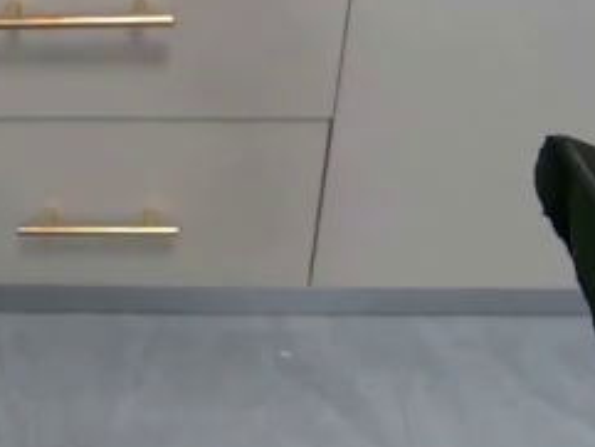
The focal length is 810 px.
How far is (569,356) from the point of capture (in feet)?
2.847

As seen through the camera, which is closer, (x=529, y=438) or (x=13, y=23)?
(x=13, y=23)

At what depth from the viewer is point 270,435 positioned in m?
0.777

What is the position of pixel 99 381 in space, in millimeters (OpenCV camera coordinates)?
(-198, 157, 795)

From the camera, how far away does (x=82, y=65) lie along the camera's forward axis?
2.086 ft

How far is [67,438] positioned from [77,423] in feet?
0.055

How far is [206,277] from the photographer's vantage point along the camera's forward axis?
87.0cm

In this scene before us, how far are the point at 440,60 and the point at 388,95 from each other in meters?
0.051

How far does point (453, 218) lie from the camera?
814 millimetres

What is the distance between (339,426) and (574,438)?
0.710 ft

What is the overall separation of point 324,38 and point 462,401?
389 millimetres

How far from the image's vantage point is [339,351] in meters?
0.843

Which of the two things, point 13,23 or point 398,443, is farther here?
point 398,443

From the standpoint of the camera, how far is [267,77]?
667mm

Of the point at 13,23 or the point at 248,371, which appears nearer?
the point at 13,23

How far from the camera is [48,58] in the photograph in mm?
628

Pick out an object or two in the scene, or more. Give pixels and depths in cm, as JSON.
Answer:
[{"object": "bottom drawer", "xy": [211, 191], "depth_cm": 75.6}]

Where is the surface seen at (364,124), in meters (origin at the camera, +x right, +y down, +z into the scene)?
(0.055, -0.087, 0.715)
